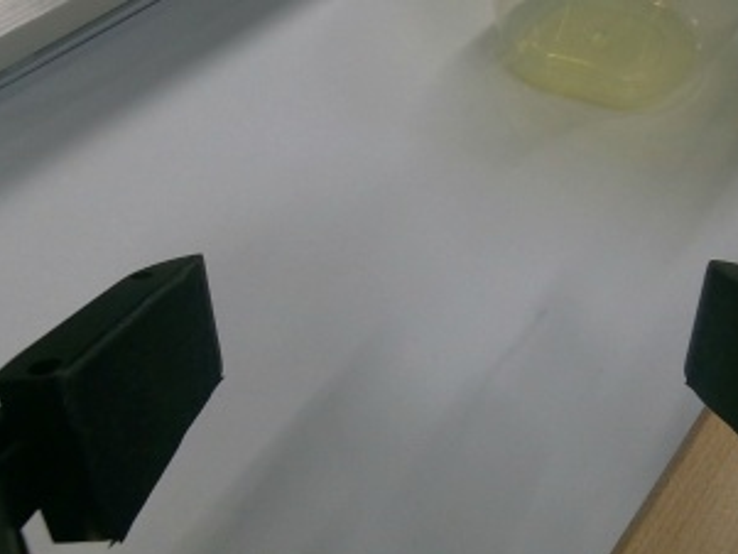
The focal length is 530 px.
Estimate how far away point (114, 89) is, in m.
0.18
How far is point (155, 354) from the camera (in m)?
0.08
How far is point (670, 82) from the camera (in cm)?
18.8
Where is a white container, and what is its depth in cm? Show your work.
Pixel: (606, 52)
Edges: (503, 55), (712, 55)
Size in the image = 712 - 503 = 209 px
Physical size: about 7.7 cm
Depth = focal length * physical size / size in the image = 530 * 7.7 / 209 = 19.5 cm
